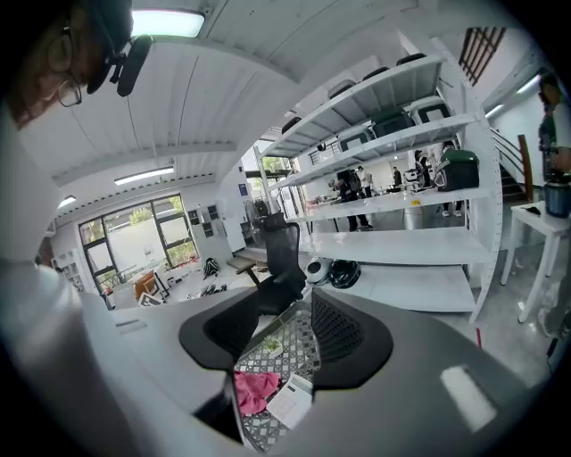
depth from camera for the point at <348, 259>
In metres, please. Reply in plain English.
The estimated depth of the point at <348, 259> from the camera is 1.114 metres.

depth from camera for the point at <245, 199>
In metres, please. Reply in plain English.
The estimated depth of the point at <245, 199> from the camera is 4.836 metres.

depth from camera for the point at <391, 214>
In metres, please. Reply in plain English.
The estimated depth of the point at <391, 214> from the camera is 2.858 metres.

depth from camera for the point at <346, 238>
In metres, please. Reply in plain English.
The estimated depth of the point at <346, 238> from the camera is 1.477 metres.

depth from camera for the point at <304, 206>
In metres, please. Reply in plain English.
The estimated depth of the point at <304, 206> from the camera is 2.018 metres.

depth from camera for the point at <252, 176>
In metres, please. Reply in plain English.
The estimated depth of the point at <252, 176> from the camera is 5.302 metres.

